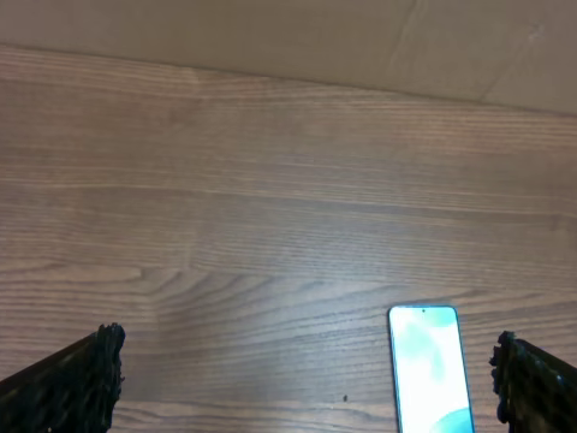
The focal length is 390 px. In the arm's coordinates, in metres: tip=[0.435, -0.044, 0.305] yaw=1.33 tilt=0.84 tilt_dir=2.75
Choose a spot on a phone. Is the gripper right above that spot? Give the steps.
Phone: pixel (427, 348)
Going straight down, the gripper lands at: (260, 364)
Error right in the image ≈ 0.170 m
Error up in the image ≈ 0.017 m
Image right, in the arm's axes = (cos(yaw), sin(yaw)) = (cos(1.33), sin(1.33)) = (0.238, 0.971)
Image up, in the arm's axes = (-sin(yaw), cos(yaw)) = (-0.971, 0.238)
Move = error right · image right + error up · image up = 0.170 · (0.238, 0.971) + 0.017 · (-0.971, 0.238) = (0.024, 0.169) m
Target = tip + move = (0.435, -0.044) + (0.024, 0.169) = (0.459, 0.125) m
Distance to move = √(0.024² + 0.169²) = 0.171 m
Lined up (within 0.02 m)? 0.171 ≥ 0.02, so no
